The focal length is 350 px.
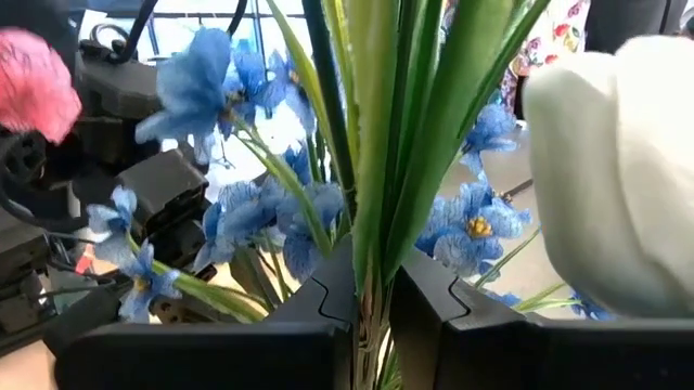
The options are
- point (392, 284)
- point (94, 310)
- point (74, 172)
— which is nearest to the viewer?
point (392, 284)

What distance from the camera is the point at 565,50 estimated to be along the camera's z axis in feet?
12.307

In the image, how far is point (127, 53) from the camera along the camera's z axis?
0.250 m

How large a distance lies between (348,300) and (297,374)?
0.102 ft

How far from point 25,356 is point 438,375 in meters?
0.562

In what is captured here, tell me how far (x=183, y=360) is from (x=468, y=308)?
4.7 cm

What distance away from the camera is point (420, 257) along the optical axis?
8.6 centimetres

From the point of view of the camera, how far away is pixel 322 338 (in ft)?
0.114

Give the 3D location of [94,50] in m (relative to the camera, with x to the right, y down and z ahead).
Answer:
(-0.175, -0.100, 0.244)

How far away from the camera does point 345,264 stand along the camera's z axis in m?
0.082

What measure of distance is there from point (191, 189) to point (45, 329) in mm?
114

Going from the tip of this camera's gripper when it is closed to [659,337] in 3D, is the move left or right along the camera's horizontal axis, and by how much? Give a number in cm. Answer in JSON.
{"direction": "right", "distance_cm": 2.1}

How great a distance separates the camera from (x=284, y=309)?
6.3 cm

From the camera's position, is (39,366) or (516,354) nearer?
(516,354)

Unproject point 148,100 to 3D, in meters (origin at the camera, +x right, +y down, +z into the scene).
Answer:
(-0.131, -0.061, 0.233)

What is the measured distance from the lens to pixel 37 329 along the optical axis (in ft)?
1.441

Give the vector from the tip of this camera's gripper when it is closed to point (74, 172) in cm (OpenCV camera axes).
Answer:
(-22.0, -3.4, 16.1)

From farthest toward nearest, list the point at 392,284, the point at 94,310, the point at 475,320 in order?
the point at 94,310, the point at 392,284, the point at 475,320

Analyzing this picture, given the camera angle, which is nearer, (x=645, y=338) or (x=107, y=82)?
(x=645, y=338)

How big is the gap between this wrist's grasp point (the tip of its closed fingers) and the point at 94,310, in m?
0.199

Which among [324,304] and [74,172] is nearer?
[324,304]

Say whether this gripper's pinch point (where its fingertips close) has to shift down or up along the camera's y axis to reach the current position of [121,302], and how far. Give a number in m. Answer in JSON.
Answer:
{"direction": "down", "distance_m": 0.051}

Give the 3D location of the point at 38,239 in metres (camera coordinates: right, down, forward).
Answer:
(-0.369, 0.057, 0.420)

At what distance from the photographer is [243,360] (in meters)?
0.034

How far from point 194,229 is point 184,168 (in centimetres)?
5.0

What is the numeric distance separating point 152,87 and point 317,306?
0.239 meters

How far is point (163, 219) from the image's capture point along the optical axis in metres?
0.229
